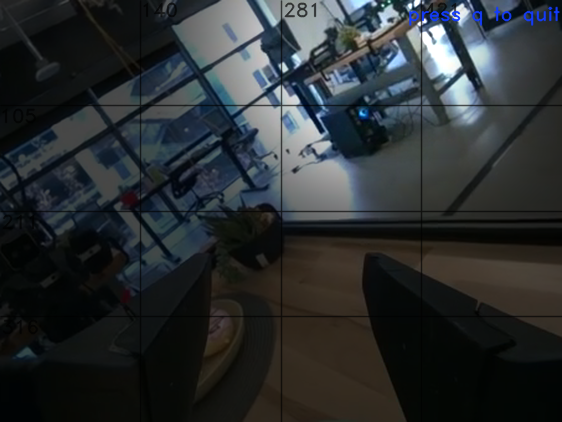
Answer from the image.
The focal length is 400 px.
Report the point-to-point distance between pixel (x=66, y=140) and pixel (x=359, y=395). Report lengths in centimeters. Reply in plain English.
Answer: The 3D distance between pixel (x=66, y=140) and pixel (x=359, y=395) comes to 429 cm.
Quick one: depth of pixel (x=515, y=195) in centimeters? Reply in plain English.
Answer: From the lens, pixel (x=515, y=195) is about 190 cm away.
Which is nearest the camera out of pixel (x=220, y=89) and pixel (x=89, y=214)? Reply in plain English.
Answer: The nearer to the camera, of pixel (x=220, y=89) and pixel (x=89, y=214), is pixel (x=89, y=214).
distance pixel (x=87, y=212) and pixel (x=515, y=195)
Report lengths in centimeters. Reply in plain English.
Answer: A straight line from pixel (x=87, y=212) to pixel (x=515, y=195) would be 368 cm long.
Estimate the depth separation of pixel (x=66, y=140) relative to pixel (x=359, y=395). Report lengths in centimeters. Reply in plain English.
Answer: The distance from the camera to pixel (x=66, y=140) exceeds that to pixel (x=359, y=395) by 357 cm.
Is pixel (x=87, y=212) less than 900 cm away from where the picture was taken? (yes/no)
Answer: Yes
